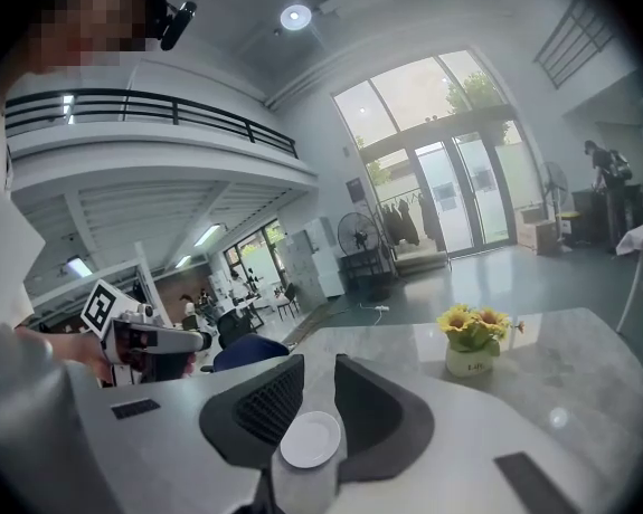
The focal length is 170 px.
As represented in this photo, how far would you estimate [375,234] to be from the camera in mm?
3056

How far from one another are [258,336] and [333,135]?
12.575 feet

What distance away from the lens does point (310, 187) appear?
3.382 meters

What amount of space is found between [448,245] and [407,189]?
1.402 m

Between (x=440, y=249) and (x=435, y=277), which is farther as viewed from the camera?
(x=440, y=249)

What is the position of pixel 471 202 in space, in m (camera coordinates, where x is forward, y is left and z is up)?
(2.552, -2.898, 1.107)

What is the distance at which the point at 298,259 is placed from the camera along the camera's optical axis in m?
3.701

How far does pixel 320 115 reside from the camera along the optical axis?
3126mm

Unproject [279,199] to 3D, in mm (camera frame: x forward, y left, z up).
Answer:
(3931, 1030, 1412)

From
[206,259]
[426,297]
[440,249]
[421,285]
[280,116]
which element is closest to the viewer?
[426,297]

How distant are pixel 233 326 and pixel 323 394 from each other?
1.319 metres

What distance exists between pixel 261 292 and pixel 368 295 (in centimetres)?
319.9

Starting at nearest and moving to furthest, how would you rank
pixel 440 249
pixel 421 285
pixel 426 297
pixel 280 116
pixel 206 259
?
pixel 426 297 → pixel 421 285 → pixel 440 249 → pixel 280 116 → pixel 206 259

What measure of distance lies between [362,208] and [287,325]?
9.248ft

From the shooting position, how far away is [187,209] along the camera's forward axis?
2369mm

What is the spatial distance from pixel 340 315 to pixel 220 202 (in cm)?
296.7

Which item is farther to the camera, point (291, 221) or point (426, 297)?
point (291, 221)

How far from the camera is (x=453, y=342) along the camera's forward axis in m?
0.313

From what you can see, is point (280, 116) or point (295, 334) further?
point (280, 116)

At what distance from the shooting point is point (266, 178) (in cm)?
233.8

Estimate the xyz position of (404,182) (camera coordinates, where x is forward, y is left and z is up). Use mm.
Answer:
(3028, -1644, 1507)

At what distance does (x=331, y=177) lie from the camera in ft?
11.033

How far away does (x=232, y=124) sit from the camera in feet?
7.001
